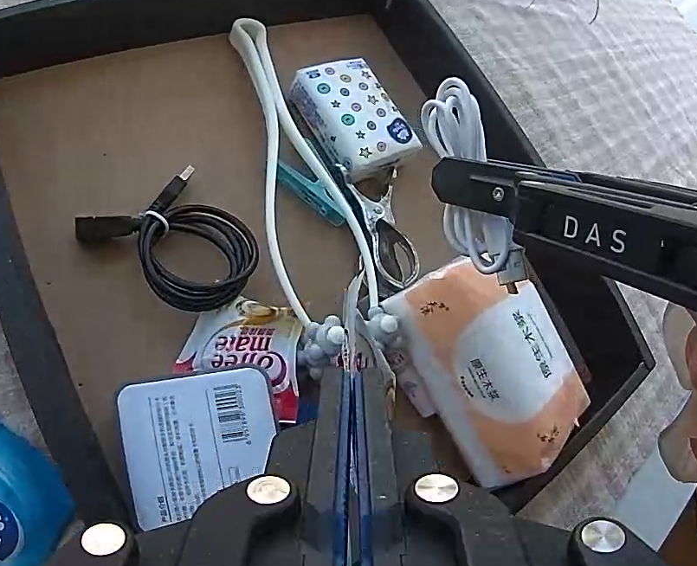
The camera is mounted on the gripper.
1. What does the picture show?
A gripper is held over a dark-edged tray of small household items, including coiled cables, soft packs, a Coffee-mate packet and a white looped cord.
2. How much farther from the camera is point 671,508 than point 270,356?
around 0.100 m
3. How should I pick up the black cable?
Grip the coiled bundle gently and avoid pulling on its connectors.
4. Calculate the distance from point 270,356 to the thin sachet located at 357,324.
around 0.042 m
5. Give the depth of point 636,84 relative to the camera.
around 0.546 m
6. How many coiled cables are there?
There are two coiled cables.
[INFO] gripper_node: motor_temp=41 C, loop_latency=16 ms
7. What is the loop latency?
The loop latency is 16 ms.
